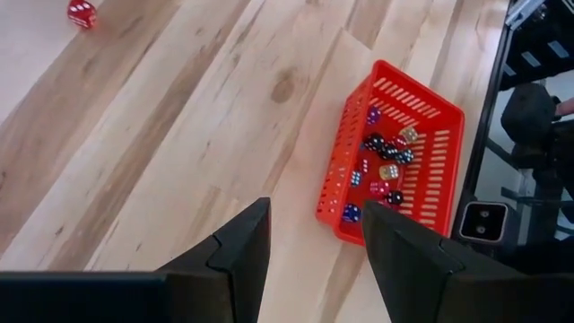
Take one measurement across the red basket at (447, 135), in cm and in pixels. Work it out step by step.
Physical size ≈ 11.5 cm
Edge pixels: (333, 142), (456, 175)
Apparent size = sqrt((456 - 333)^2 + (175 - 142)^2) = 127 px
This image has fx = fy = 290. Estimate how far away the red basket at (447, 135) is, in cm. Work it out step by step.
Distance = focal length * physical size / apparent size = 290 * 11.5 / 127 = 26.3 cm
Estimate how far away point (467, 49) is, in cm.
39.0
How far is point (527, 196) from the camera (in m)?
1.840
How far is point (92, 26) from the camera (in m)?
0.212
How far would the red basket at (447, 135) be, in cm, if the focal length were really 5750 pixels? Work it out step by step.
Distance = focal length * physical size / apparent size = 5750 * 11.5 / 127 = 520.7 cm
